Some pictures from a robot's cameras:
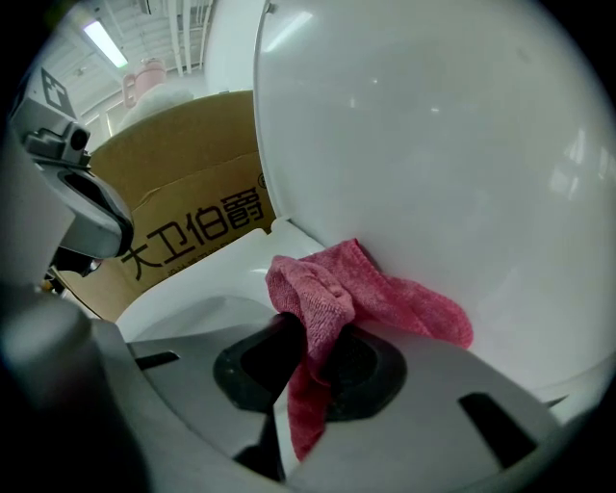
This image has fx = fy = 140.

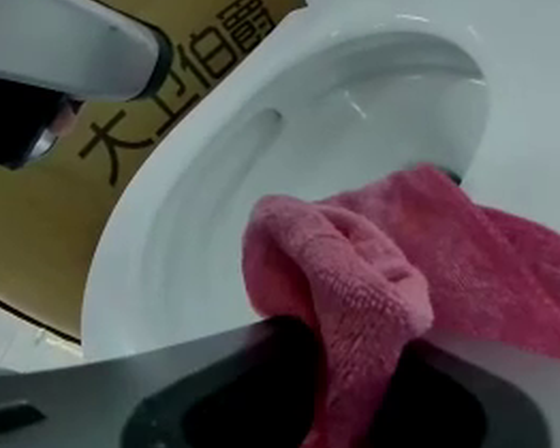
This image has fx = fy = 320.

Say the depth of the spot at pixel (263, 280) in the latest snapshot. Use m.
0.114 m
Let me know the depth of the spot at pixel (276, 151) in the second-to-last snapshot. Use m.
0.159 m
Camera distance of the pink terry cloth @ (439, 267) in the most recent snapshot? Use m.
0.108 m
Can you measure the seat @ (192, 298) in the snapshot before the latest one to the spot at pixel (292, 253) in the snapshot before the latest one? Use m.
0.151 m
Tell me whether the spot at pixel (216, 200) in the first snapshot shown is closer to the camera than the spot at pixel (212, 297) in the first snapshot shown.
no
